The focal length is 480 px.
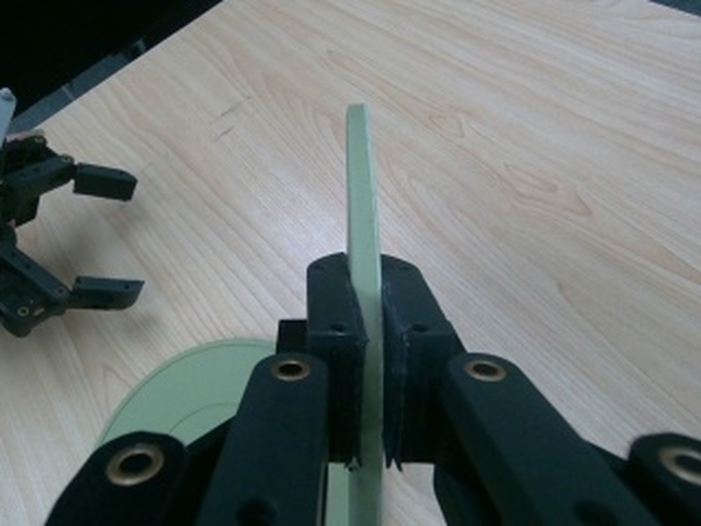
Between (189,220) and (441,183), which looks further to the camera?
(189,220)

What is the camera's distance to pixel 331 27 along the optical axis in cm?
42.8

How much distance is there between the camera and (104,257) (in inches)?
13.37

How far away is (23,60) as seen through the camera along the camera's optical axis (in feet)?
3.363

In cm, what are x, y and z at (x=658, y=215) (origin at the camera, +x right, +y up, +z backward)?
(17.6, 2.7, -28.5)

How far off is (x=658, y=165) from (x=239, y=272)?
26.9 cm

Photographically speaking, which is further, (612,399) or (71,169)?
(71,169)

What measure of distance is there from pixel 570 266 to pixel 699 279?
0.062 meters

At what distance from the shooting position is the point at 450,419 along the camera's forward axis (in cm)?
7.0

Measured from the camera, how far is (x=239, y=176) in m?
0.357

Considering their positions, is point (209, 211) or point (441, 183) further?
point (209, 211)

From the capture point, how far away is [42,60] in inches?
41.89

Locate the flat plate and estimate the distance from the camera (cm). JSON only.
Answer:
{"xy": [187, 384], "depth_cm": 26.8}

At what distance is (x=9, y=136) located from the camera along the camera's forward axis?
296 mm

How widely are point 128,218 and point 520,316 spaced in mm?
286

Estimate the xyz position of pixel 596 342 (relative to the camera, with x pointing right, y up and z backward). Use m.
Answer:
(0.127, -0.041, -0.255)

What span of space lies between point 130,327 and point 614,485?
0.309m

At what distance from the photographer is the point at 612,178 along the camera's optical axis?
30.2 cm
